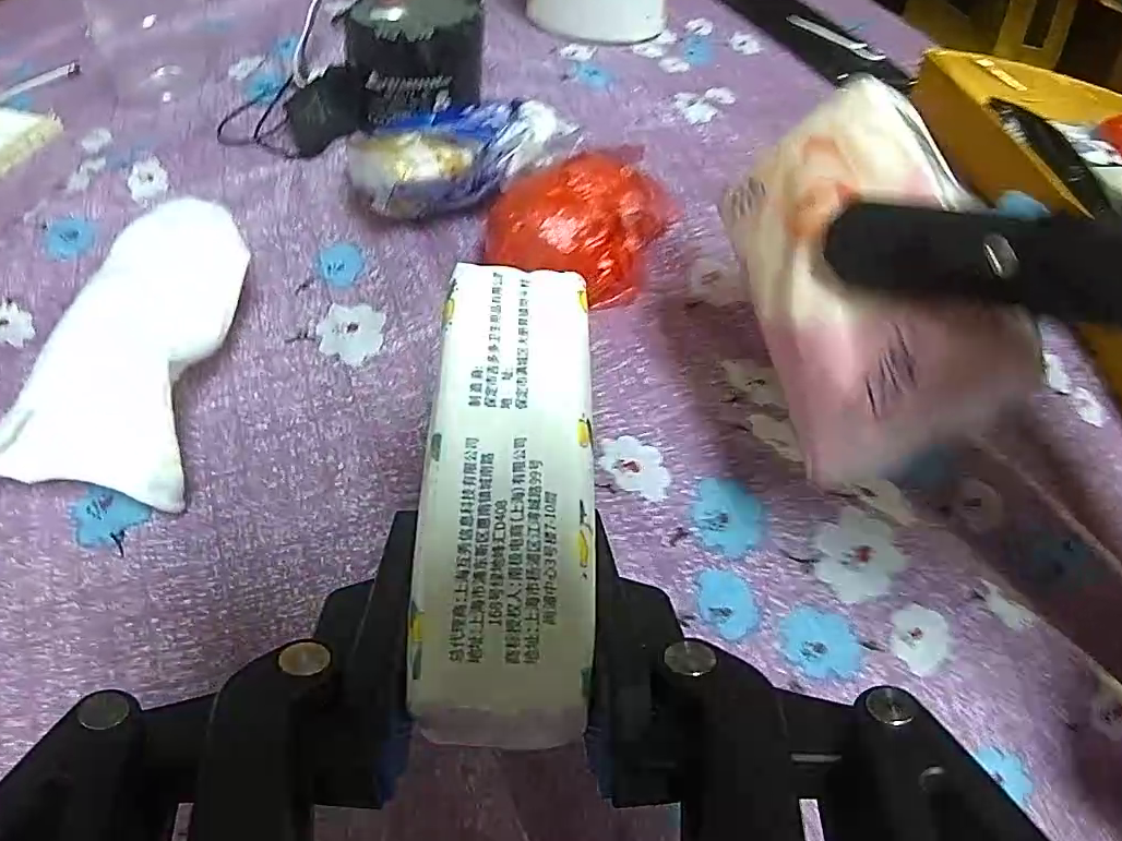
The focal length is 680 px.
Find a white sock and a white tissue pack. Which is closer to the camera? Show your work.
White sock: at (122, 340), depth ≈ 15.5 cm
White tissue pack: at (512, 492), depth ≈ 9.3 cm
Comparison: 9.3 < 15.5
Closer to the camera: white tissue pack
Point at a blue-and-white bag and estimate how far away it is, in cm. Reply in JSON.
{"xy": [440, 158], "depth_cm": 19.8}
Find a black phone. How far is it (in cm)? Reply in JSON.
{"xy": [800, 22], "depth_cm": 38.3}
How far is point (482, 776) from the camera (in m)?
0.115
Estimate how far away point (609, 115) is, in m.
0.279
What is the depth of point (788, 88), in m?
0.317
